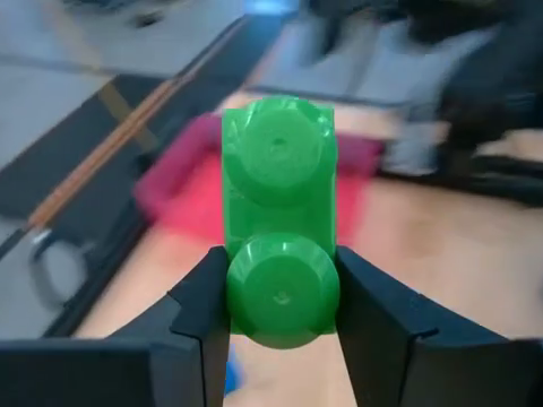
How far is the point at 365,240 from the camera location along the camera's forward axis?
442 millimetres

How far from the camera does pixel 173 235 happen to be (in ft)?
1.481

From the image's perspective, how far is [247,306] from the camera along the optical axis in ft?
0.270

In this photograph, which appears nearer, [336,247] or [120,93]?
[336,247]

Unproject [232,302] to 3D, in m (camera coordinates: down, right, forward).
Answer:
(0.023, -0.009, 0.084)

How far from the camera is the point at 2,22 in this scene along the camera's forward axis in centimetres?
366.1

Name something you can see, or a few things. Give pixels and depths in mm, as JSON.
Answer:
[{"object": "pink tray", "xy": [188, 187], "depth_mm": 510}, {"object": "green block", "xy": [278, 215], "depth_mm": 92}]

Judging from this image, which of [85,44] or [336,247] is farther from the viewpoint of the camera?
[85,44]

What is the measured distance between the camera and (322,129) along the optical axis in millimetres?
84

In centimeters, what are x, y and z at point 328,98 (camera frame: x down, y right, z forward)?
(-65.0, 35.0, 231.1)

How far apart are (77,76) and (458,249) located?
3.047 metres

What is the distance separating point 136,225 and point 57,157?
1868 millimetres

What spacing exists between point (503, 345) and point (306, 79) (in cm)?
261.6

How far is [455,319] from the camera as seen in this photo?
6.6cm

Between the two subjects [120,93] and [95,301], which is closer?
[95,301]

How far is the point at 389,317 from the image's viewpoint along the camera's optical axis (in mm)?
69

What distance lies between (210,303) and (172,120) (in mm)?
2276

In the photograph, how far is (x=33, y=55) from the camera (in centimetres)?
303.4
